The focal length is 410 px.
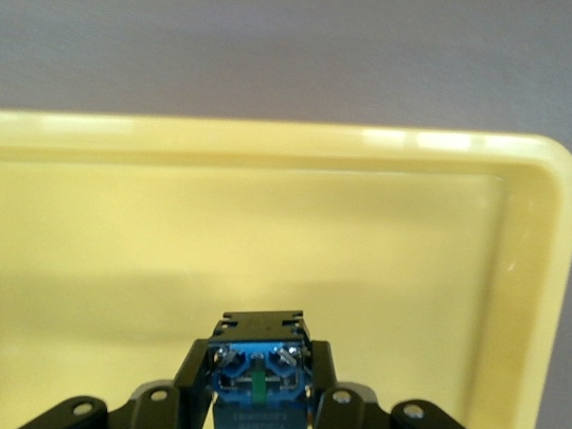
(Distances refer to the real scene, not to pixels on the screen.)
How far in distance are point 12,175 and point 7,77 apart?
4.4 cm

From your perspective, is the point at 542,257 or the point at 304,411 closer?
the point at 304,411

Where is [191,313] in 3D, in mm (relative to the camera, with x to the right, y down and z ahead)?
(-51, 53, 222)

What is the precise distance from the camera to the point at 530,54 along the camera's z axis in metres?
0.21

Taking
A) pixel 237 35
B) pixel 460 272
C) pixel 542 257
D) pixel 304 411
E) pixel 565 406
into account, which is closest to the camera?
pixel 304 411

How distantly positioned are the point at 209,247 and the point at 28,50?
0.400 feet

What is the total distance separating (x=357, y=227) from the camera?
8.82 inches

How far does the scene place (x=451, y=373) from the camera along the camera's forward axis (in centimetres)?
25.5

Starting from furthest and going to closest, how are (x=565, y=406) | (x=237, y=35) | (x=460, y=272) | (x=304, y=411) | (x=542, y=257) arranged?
1. (x=565, y=406)
2. (x=460, y=272)
3. (x=542, y=257)
4. (x=237, y=35)
5. (x=304, y=411)

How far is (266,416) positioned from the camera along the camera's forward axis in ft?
0.44

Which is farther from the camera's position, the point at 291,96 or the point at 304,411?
the point at 291,96

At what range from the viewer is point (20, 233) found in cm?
20.1

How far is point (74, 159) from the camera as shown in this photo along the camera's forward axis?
193mm

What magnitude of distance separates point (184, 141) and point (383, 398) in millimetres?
194

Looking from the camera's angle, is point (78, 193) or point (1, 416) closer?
point (78, 193)

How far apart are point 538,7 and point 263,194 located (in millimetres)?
173

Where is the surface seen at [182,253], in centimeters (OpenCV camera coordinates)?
(-5.4, 2.0, 21.4)

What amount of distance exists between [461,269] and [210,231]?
5.76 inches

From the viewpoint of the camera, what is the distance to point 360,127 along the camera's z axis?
0.18 meters

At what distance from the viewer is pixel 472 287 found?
24.2 cm

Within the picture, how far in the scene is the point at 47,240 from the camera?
20.3cm

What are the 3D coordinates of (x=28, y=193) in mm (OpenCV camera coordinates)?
(-124, -10, 197)

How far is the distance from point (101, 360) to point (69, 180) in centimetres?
9.8
